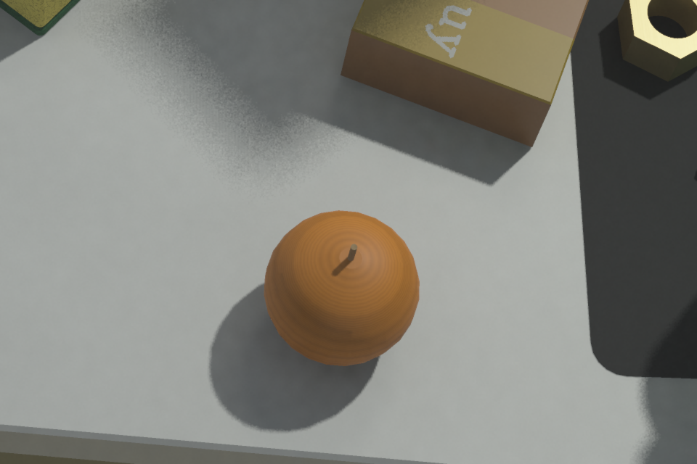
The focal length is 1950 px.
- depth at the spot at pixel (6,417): 29.8 inches
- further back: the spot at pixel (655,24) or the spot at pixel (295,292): the spot at pixel (655,24)
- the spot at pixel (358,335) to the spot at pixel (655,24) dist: 9.0 inches
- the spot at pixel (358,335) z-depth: 29.3 inches
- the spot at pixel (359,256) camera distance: 29.3 inches
